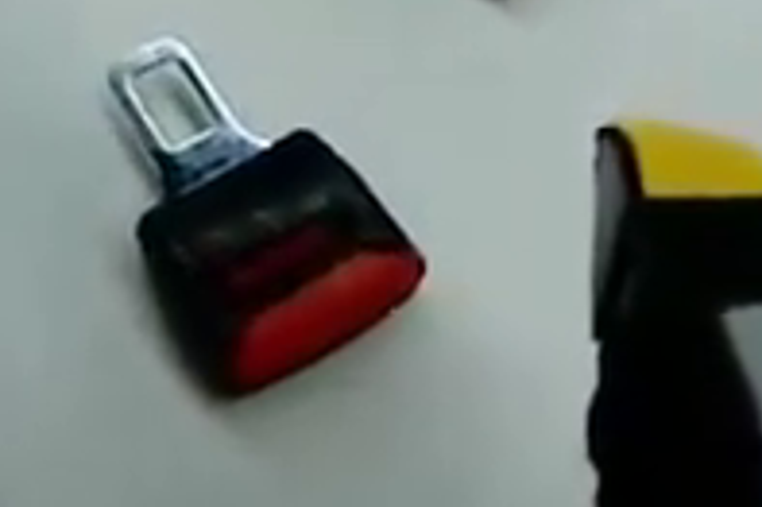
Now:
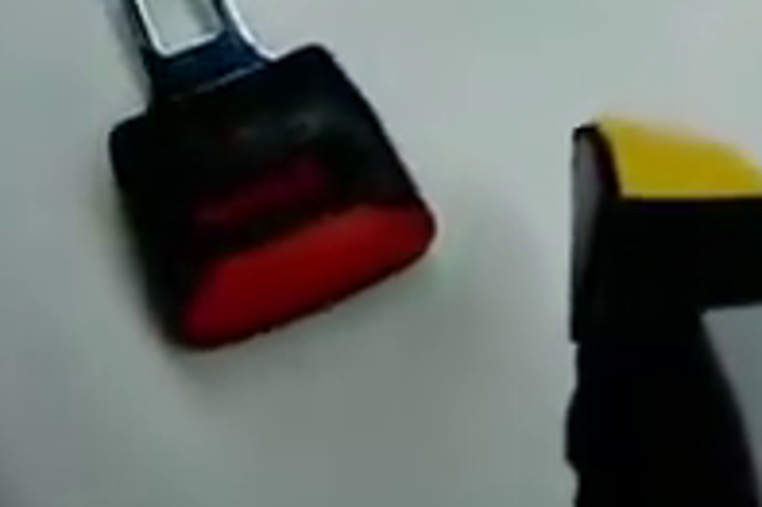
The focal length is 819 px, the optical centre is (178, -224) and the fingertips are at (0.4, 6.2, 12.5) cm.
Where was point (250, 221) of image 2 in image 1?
[273, 278]
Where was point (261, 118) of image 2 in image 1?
[267, 193]
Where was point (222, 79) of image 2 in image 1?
[224, 167]
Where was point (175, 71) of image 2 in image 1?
[182, 165]
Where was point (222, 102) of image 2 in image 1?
[228, 185]
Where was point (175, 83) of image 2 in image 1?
[184, 175]
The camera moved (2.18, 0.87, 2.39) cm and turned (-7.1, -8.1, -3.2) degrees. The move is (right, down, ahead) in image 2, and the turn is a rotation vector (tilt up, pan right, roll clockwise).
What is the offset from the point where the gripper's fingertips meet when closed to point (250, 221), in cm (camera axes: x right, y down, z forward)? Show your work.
Same point in image 1: (273, 278)
Lens distortion: significant, but it mostly cancels in the depth
With the camera's turn undone = (273, 278) rotated by (7.1, 8.1, 3.2) degrees = (358, 165)
Disparity in x = 358 - 250 = 108 px
Pixels from centre = 358 - 178 = 180 px
Depth = (focal length * move right - pixels from centre * move ahead) / disparity = (819 * 2.18 - 180 * 2.39) / 108 = (1785.42 - 430.2) / 108 = 1355.22 / 108 = 12.5 cm
Right of the camera ~ 1.2 cm
Down from the camera ~ 7.6 cm
From the fingertips = (right, down, depth) - fingertips = (1.2, 7.6, 12.5) - (0.4, 6.2, 12.5) = (0.8, 1.4, 0.0) cm
Would closing now pinch that exact spot? maybe
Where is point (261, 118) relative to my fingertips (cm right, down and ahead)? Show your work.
Same point in image 1: (267, 193)
Lens distortion: significant, but it mostly cancels in the depth
With the camera's turn undone = (267, 193) rotated by (7.1, 8.1, 3.2) degrees = (359, 87)
Disparity in x = 359 - 261 = 98 px
Pixels from centre = 359 - 178 = 181 px
Depth = (focal length * move right - pixels from centre * move ahead) / disparity = (819 * 2.18 - 181 * 2.39) / 98 = (1785.42 - 432.59) / 98 = 1352.83 / 98 = 13.8 cm
Right of the camera ~ 1.5 cm
Down from the camera ~ 6.2 cm
From the fingertips = (right, down, depth) - fingertips = (1.5, 6.2, 13.8) - (0.4, 6.2, 12.5) = (1.1, 0.0, 1.3) cm
Would closing now pinch that exact spot? maybe
